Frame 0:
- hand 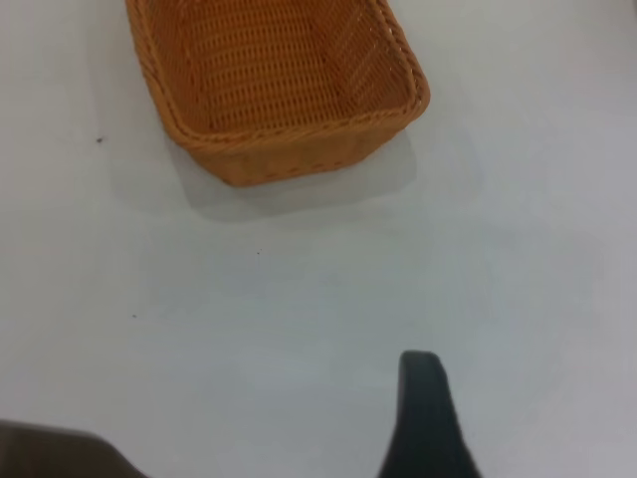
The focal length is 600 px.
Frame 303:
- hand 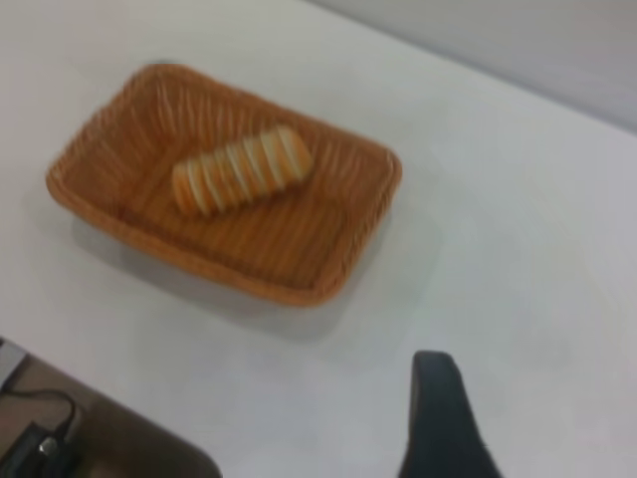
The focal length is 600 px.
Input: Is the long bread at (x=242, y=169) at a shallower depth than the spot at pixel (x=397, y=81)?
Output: Yep.
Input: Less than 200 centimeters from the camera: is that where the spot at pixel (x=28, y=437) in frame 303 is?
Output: Yep.
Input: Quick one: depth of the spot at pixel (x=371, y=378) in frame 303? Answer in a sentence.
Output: The image puts the spot at pixel (x=371, y=378) in frame 303 at a depth of 57.2 centimeters.
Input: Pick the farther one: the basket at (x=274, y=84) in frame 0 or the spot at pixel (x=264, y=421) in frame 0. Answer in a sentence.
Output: Seen from the camera, of the basket at (x=274, y=84) in frame 0 and the spot at pixel (x=264, y=421) in frame 0 the further one is the basket at (x=274, y=84) in frame 0.
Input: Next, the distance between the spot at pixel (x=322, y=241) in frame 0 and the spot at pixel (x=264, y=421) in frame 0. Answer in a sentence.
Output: The spot at pixel (x=264, y=421) in frame 0 lies at a distance from the spot at pixel (x=322, y=241) in frame 0 of about 14.9 centimeters.
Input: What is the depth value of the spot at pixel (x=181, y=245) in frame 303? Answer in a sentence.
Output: The distance between the lens and the spot at pixel (x=181, y=245) in frame 303 is 61.9 centimeters.
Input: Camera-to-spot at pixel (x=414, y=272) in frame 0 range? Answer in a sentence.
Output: The z-distance from the camera to the spot at pixel (x=414, y=272) in frame 0 is 47.9 centimeters.
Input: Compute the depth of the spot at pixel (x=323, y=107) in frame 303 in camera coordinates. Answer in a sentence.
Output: The depth of the spot at pixel (x=323, y=107) in frame 303 is 73.4 centimeters.
